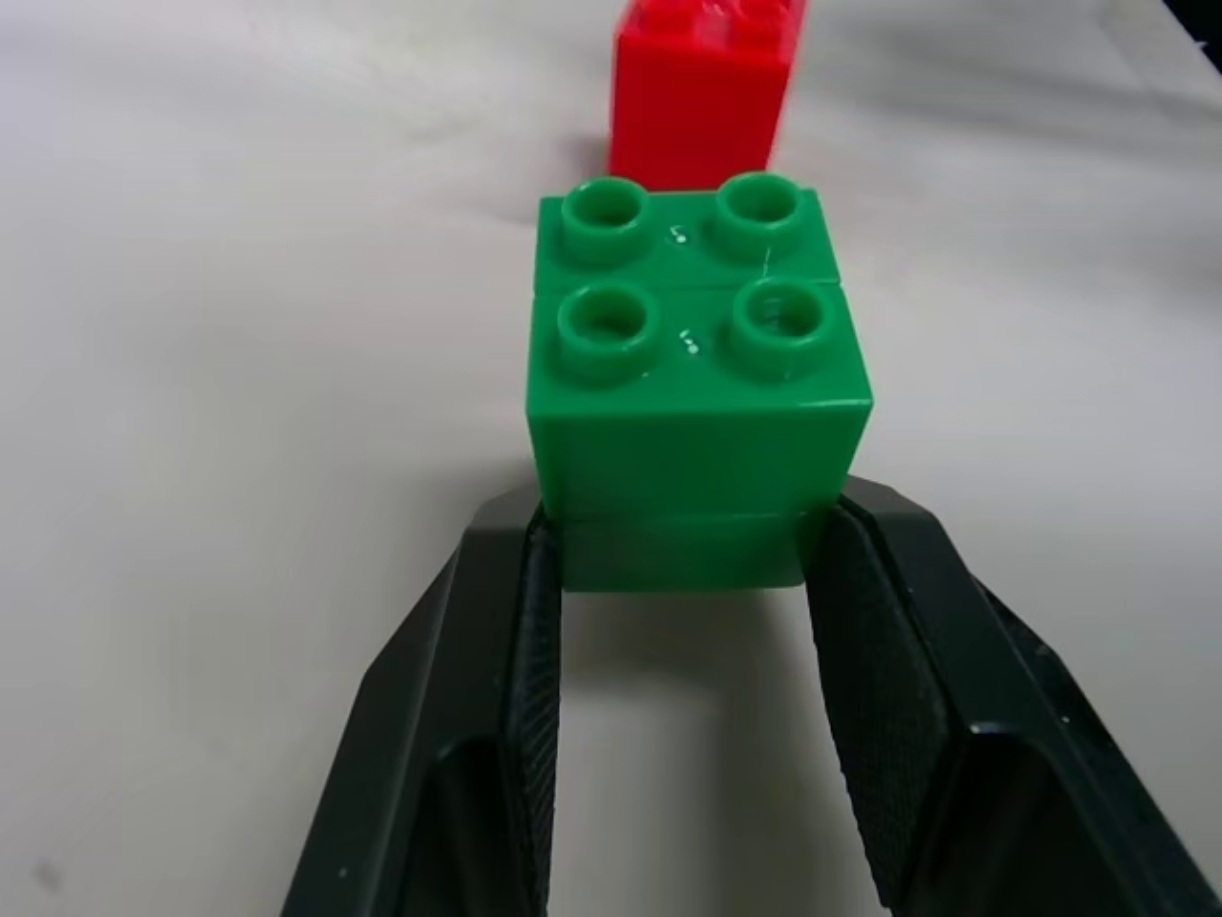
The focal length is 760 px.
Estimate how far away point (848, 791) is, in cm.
8.5
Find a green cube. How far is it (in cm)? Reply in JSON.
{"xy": [697, 390], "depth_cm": 7.6}
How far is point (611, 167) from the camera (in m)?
0.146
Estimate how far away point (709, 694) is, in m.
0.097
